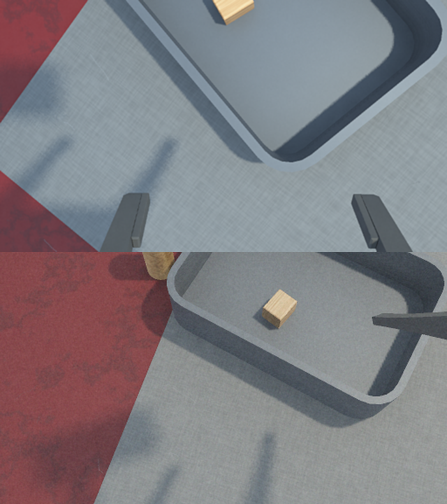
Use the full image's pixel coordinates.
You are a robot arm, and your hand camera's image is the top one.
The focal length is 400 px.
Judging by eye, the block located at (233, 8) is 13.0 in from the camera.
Judging by eye, the surface at (89, 58) is 14.6 in from the camera.
Judging by eye, the surface at (251, 184) is 14.2 in from the camera.
Judging by eye, the surface at (416, 26) is 12.9 in from the camera.
Judging by eye, the surface at (205, 217) is 14.4 in from the camera.
Judging by eye, the surface at (261, 179) is 14.2 in from the camera.
The 3D distance between the block located at (233, 8) and the surface at (205, 217) comes to 7.3 in.
